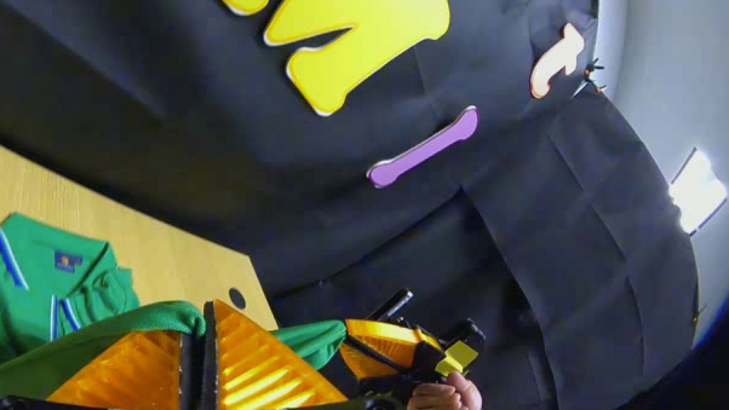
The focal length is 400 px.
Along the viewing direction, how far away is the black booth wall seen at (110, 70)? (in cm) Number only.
31.3
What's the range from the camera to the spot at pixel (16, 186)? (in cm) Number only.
30.6
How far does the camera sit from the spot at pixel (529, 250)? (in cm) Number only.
115.2
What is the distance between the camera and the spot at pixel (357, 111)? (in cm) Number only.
59.5
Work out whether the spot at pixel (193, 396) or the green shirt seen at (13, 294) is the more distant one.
green shirt seen at (13, 294)
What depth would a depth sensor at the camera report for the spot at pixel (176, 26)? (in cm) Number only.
31.4
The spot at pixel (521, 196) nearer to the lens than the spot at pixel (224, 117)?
No.
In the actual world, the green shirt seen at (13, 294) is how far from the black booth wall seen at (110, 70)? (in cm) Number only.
28.5
